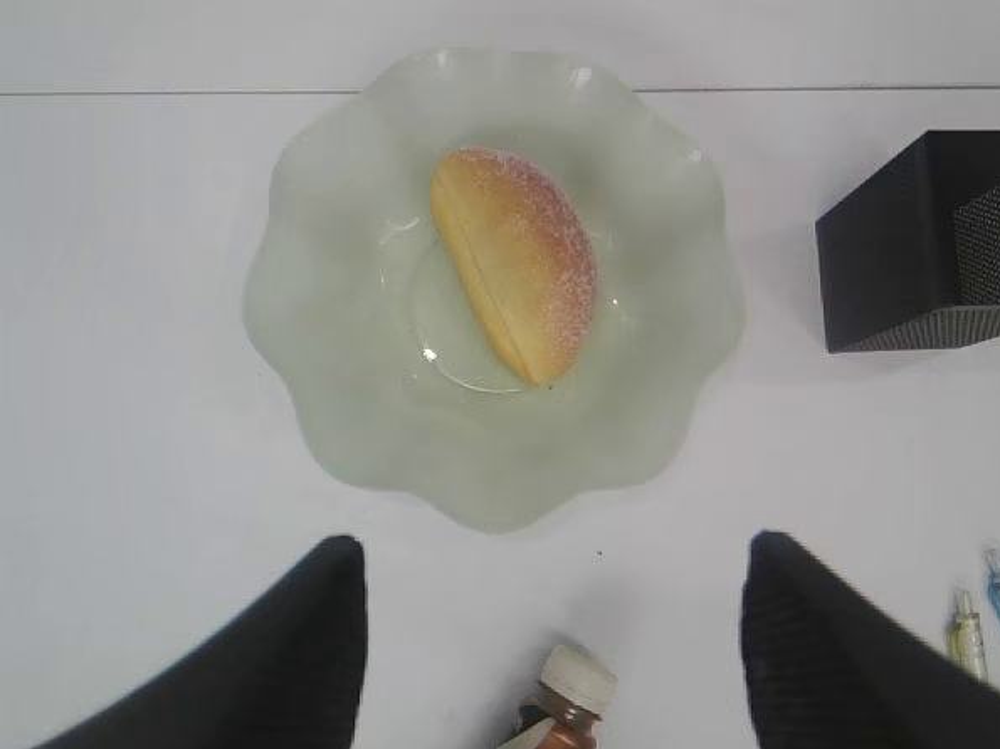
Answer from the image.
<question>left/right distance from the fingertips to the bread located at (516, 242)</question>
<answer>0.013 m to the left</answer>
<question>left/right distance from the fingertips to the plate located at (360, 318)
A) 0.090 m to the right
B) 0.090 m to the left</question>
<answer>B)</answer>
<question>left/right distance from the fingertips to the pen holder located at (999, 269)
A) 0.213 m to the left
B) 0.213 m to the right</question>
<answer>B)</answer>
